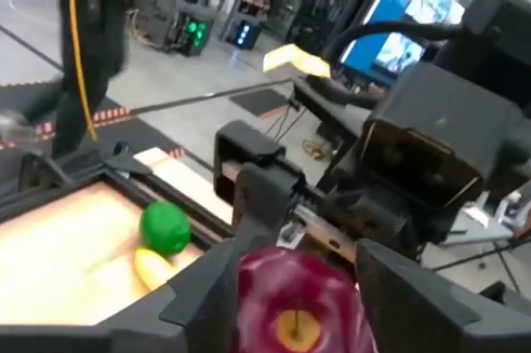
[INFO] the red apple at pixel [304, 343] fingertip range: 2.5 cm
